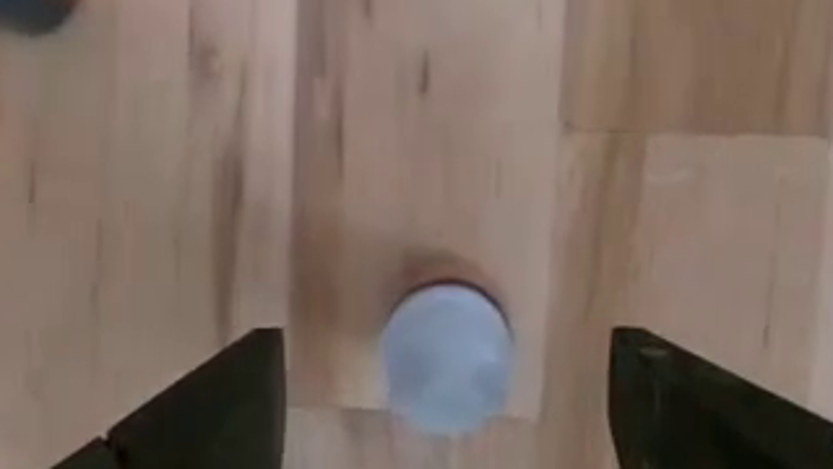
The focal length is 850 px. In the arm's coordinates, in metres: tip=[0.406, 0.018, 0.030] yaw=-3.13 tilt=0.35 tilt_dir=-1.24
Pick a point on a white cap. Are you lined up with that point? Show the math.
White cap: at (446, 342)
Going straight down, the gripper lands at: (457, 358)
Offset right in the image ≈ -0.002 m
Offset up in the image ≈ 0.003 m
Image right, in the arm's axes = (cos(yaw), sin(yaw)) = (cos(-3.13), sin(-3.13)) = (-1.000, -0.012)
Image up, in the arm's axes = (-sin(yaw), cos(yaw)) = (0.012, -1.000)
Move = offset right × image right + offset up × image up = -0.002 × (-1.000, -0.012) + 0.003 × (0.012, -1.000) = (0.002, -0.003) m
New position = tip + move = (0.406, 0.018) + (0.002, -0.003) = (0.408, 0.015) m
Length of the move = √(0.002² + (-0.003)²) = 0.004 m
Lined up (within 0.02 m)? 0.004 < 0.02, so yes
